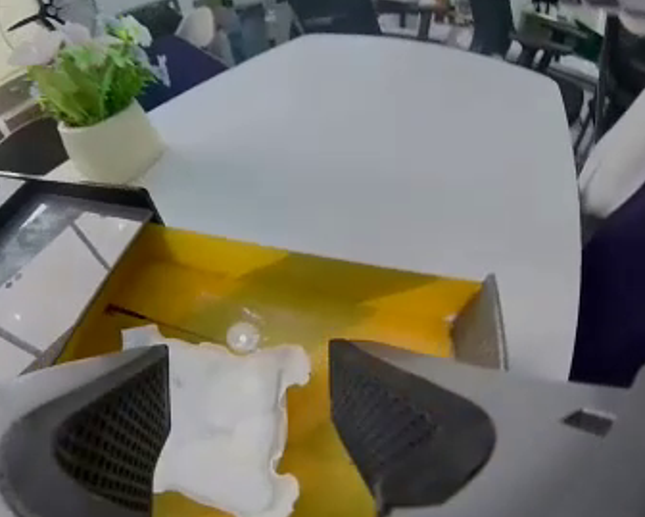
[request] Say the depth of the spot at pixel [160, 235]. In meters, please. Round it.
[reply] Approx. 0.18 meters
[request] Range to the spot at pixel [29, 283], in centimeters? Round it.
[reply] Approx. 13 centimeters
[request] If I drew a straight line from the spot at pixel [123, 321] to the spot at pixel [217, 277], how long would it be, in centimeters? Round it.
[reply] Approx. 8 centimeters
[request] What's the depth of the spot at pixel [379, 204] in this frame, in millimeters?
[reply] Approx. 264 millimeters
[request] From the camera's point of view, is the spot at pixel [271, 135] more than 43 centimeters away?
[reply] No
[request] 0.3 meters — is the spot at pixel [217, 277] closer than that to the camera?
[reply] Yes
